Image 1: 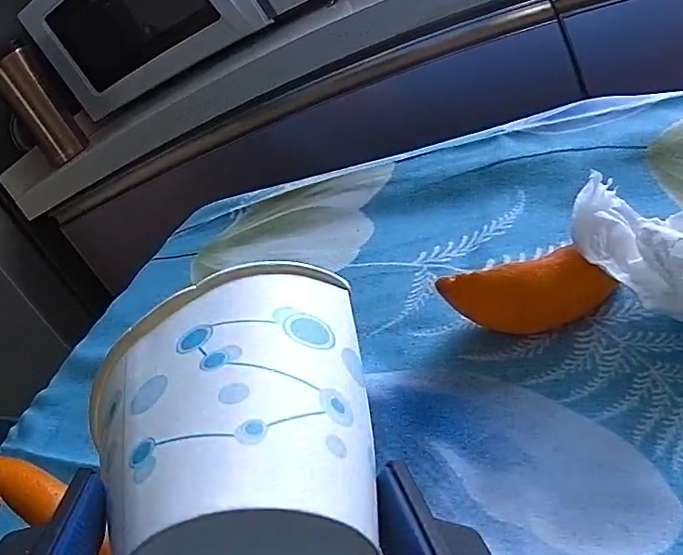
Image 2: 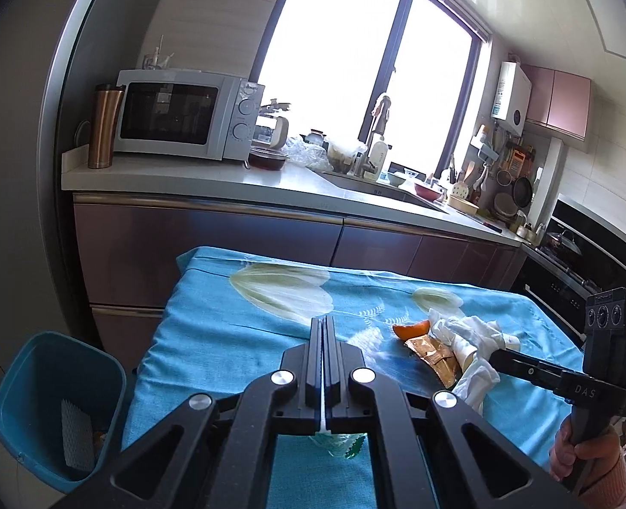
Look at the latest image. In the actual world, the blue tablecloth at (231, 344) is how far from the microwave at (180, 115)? 0.635 m
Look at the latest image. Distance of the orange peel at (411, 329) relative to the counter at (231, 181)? 0.469 m
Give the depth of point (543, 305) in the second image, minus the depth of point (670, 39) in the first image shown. 0.650 m
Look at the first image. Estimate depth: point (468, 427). 0.193 m
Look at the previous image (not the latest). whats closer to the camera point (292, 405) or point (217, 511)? point (217, 511)
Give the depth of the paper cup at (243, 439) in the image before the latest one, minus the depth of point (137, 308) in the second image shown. -0.506 m
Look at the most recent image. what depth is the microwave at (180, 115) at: 0.582 m
